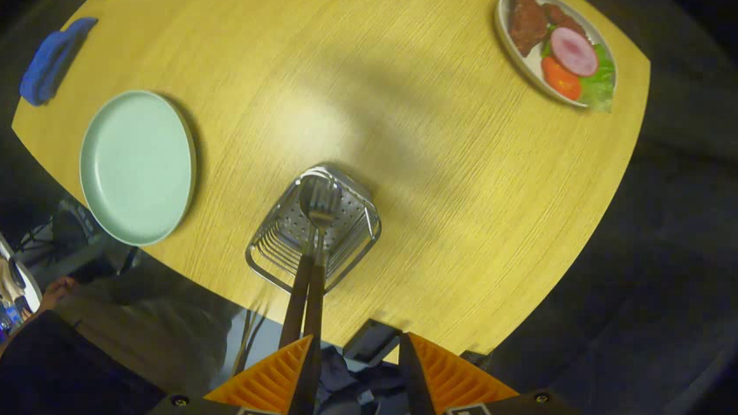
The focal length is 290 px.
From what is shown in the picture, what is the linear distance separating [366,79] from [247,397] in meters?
0.315

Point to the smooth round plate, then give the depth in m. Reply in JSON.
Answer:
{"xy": [138, 165], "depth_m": 0.272}

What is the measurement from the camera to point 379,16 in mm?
261

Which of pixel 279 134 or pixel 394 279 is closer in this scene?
pixel 279 134

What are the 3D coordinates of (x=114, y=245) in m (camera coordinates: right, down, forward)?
(-1.236, 0.174, 0.973)

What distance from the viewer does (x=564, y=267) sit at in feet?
1.124

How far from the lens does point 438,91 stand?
0.286 metres

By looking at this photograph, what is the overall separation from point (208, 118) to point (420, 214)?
0.272 m

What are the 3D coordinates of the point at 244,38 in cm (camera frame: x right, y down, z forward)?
(-14.1, -23.1, 25.6)

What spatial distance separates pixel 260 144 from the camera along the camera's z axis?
0.943 feet

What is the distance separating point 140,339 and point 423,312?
44.5 cm

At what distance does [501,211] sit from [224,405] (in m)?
0.336

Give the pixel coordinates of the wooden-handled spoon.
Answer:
[307, 253]

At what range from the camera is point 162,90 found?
0.259 metres

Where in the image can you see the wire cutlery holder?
(354,239)

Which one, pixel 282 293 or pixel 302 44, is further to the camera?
pixel 282 293

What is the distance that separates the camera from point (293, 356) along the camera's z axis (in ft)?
0.361

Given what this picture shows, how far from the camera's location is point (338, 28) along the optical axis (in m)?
0.263

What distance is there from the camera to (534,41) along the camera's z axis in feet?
0.808

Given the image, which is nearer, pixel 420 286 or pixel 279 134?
pixel 279 134
